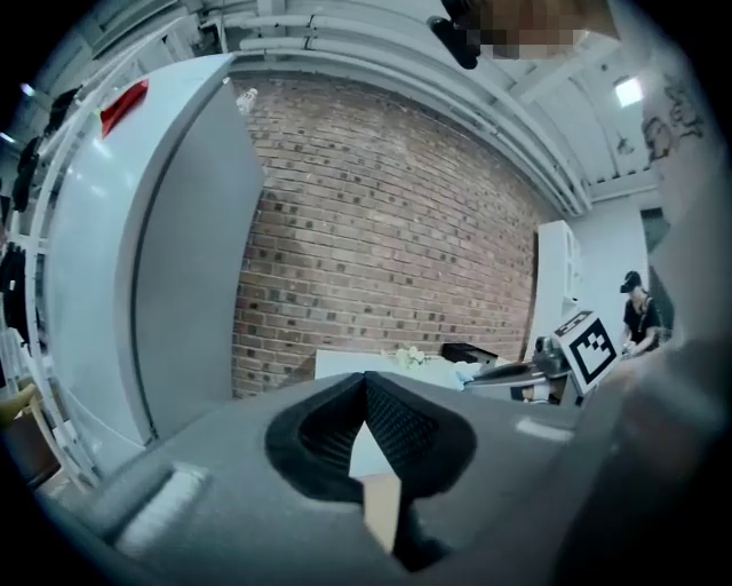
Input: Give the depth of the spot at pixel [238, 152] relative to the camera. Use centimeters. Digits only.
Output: 36.7
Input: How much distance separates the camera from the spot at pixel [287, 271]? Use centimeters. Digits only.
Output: 73.8
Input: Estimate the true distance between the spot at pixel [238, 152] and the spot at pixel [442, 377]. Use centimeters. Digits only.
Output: 110.9
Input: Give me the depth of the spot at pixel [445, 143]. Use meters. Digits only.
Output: 0.919
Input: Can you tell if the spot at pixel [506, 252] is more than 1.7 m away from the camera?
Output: No.
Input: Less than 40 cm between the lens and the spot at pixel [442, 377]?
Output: No.
